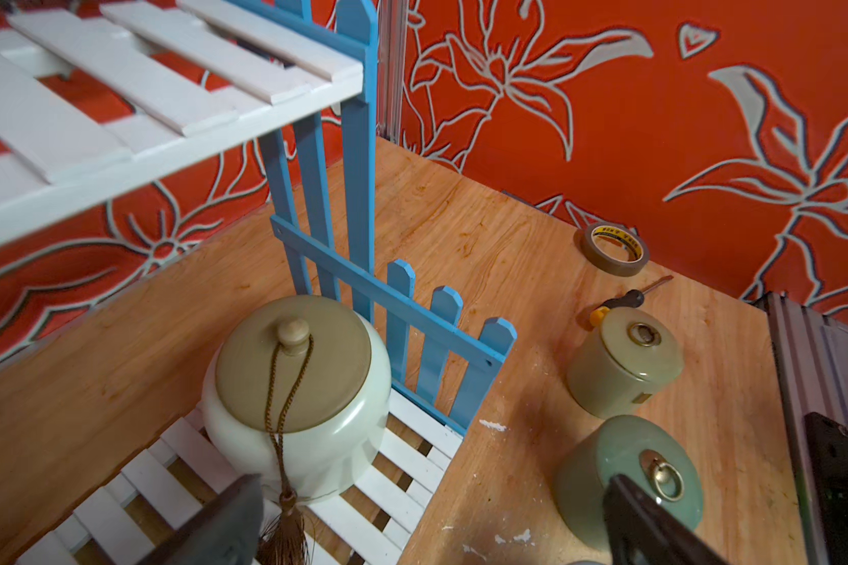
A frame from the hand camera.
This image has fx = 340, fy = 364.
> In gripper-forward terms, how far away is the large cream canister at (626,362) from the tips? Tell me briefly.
Around 19.1 centimeters forward.
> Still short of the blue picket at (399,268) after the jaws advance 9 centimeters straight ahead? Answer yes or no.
yes
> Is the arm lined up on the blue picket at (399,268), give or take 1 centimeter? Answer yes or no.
no
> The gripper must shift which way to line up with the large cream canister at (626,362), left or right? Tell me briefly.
Looks like right.
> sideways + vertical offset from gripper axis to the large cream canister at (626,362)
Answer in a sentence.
Shift 17.9 centimeters right and 10.4 centimeters down.
